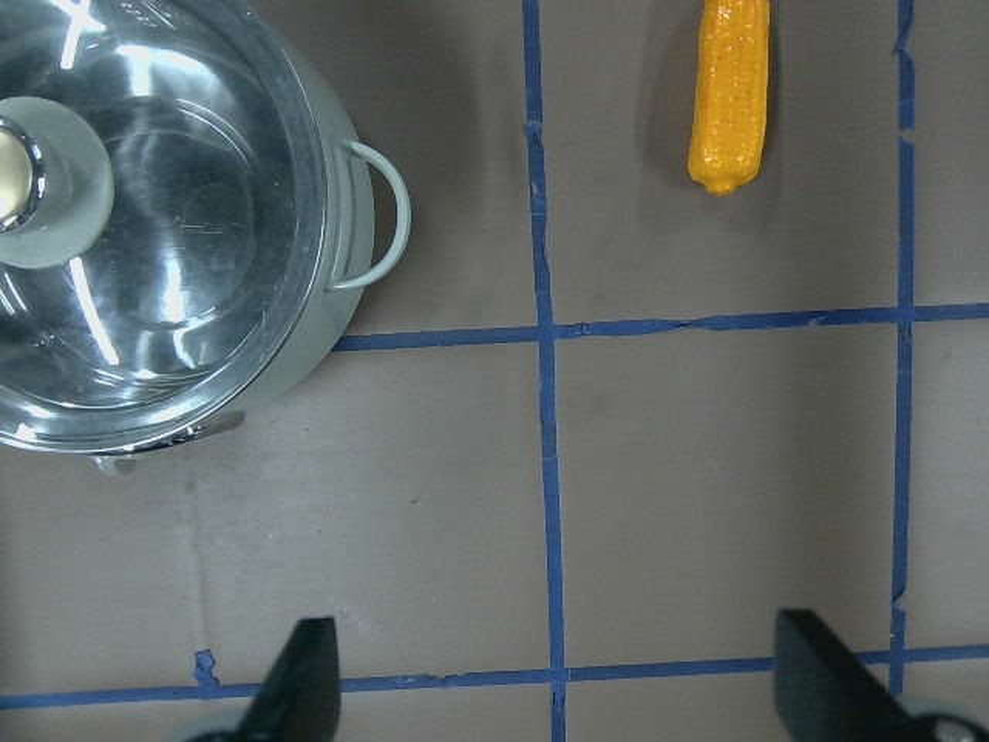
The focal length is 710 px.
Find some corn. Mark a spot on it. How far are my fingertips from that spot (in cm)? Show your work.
Where the fingertips would meet: at (552, 634), depth ≈ 16.0 cm
Corn: at (730, 93), depth ≈ 41.6 cm
Forward = object depth - fingertip depth = 41.6 - 16.0 = 25.6 cm
Right of the fingertips ≈ 12.1 cm
Down from the fingertips ≈ -21.9 cm
Distance = sqrt(forward^2 + right^2 + down^2) = sqrt(25.6^2 + 12.1^2 + (-21.9)^2) = 35.8 cm
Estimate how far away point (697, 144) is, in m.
0.425
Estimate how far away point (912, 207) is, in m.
0.457
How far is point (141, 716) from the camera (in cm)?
49.5
